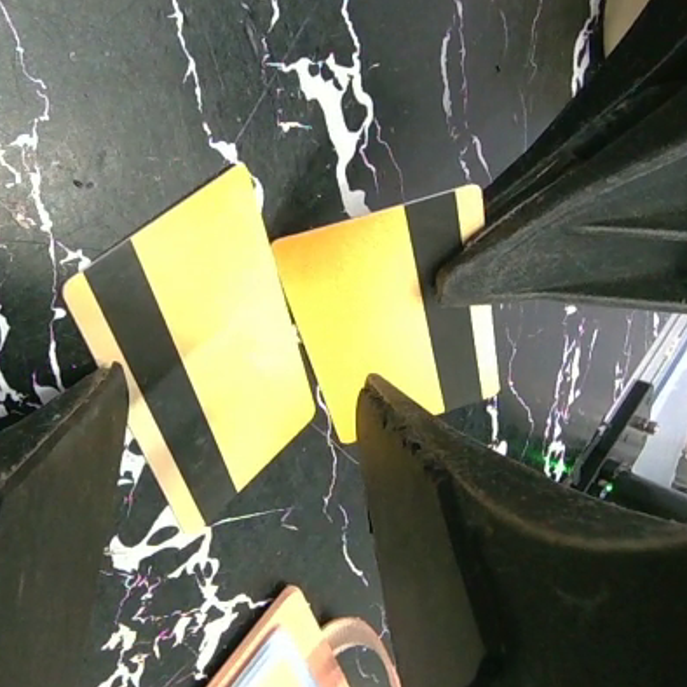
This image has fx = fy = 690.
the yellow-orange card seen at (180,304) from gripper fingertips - 2.4 centimetres
